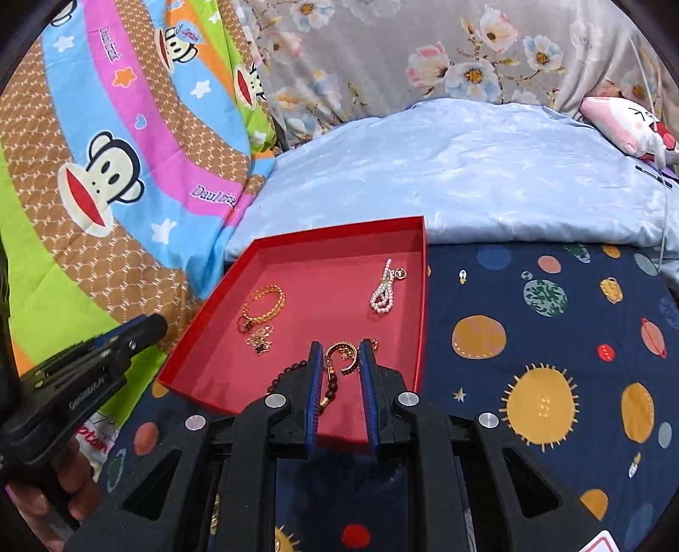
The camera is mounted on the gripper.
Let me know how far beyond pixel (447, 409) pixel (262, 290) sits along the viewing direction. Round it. 7 inches
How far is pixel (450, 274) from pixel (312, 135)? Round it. 39 inches
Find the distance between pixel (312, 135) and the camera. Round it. 39 inches
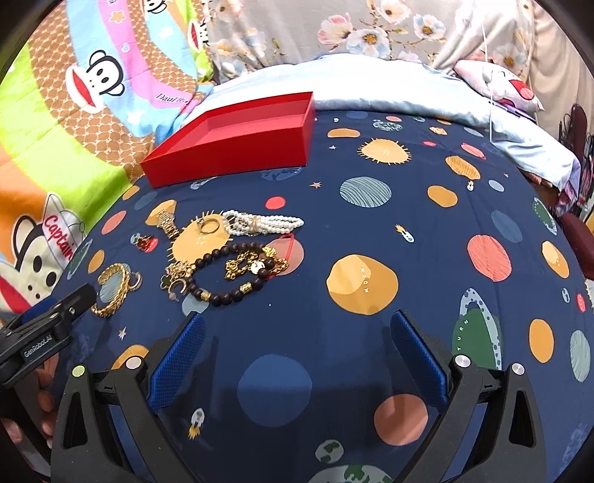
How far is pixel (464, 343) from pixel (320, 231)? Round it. 5 inches
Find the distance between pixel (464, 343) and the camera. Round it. 4 inches
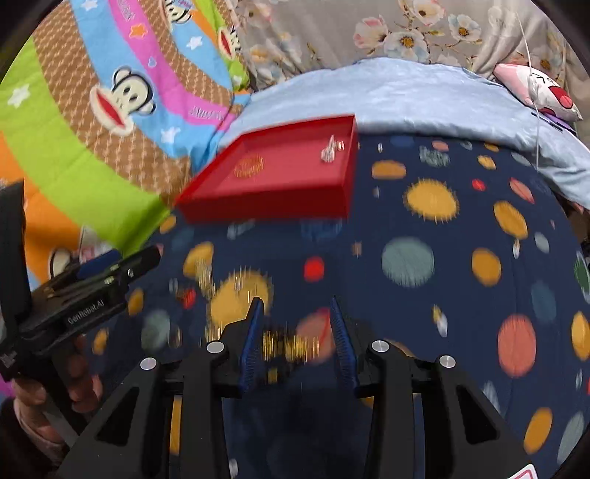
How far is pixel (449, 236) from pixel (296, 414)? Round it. 8 inches
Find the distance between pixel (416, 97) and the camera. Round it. 17 inches
